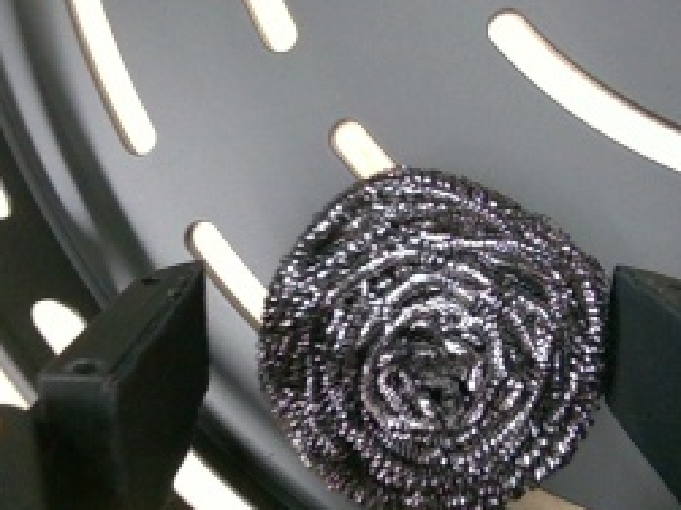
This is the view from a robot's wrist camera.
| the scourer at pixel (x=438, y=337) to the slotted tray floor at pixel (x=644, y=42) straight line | 8.0 centimeters. |
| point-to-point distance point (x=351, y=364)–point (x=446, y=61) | 7.1 centimeters. |
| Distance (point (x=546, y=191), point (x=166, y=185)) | 8.6 centimeters. |
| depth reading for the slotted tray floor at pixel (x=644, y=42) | 12.1 centimeters. |
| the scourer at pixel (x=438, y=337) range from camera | 9.2 centimeters. |
